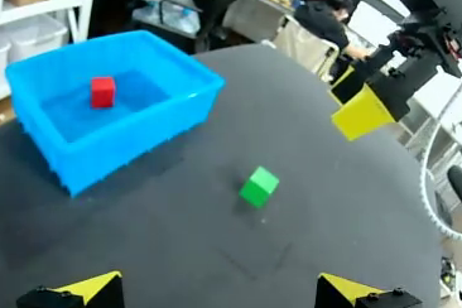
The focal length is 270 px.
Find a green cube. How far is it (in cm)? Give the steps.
Position in the image: (256, 191)
Edge pixels: (249, 201), (270, 173)
Size in the image = sqrt((270 - 249)^2 + (201 - 173)^2) = 35 px
Physical size: about 4.1 cm
Depth = focal length * physical size / size in the image = 270 * 4.1 / 35 = 31.6 cm
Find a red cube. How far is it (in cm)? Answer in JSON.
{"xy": [102, 85], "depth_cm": 29.9}
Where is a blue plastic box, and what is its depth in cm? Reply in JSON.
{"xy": [167, 91], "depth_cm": 38.2}
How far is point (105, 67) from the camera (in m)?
0.339
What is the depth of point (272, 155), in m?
0.386
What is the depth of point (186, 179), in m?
0.298
